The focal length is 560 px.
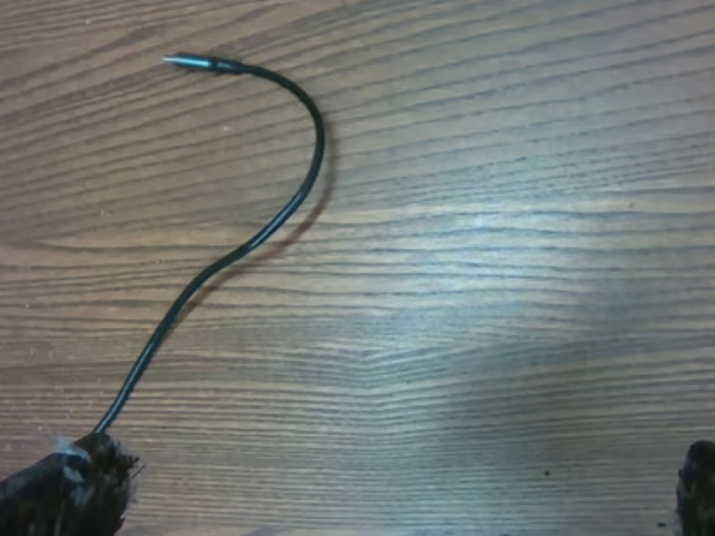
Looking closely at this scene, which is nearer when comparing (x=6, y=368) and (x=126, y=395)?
(x=126, y=395)

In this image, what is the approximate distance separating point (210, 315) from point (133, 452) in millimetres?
89

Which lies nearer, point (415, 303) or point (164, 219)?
point (415, 303)

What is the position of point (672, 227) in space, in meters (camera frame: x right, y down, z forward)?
(0.149, -0.019, 0.250)

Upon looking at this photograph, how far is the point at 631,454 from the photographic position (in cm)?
25.0

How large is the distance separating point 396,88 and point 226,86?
0.321 feet

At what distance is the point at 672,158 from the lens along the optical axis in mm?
252

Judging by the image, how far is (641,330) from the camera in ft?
0.827

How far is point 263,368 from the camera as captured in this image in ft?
0.996

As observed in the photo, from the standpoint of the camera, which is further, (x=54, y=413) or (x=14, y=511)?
(x=54, y=413)

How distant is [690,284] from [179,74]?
0.964 feet

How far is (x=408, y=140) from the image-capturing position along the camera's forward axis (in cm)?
28.8

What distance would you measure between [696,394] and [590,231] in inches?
3.55

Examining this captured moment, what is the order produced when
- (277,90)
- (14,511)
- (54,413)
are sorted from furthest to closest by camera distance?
(54,413) > (277,90) > (14,511)

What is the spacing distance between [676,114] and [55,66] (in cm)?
35.1

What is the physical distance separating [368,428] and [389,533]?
53mm

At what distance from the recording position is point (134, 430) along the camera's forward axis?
32.3 cm

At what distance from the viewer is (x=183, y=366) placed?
0.317 m

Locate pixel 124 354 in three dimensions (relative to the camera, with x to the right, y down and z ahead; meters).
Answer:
(-0.130, 0.049, 0.327)

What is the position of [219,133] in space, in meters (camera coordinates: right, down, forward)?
(-0.076, -0.075, 0.319)

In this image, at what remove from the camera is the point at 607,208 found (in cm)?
25.9

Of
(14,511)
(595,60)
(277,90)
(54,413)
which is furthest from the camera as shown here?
(54,413)

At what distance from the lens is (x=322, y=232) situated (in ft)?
0.980
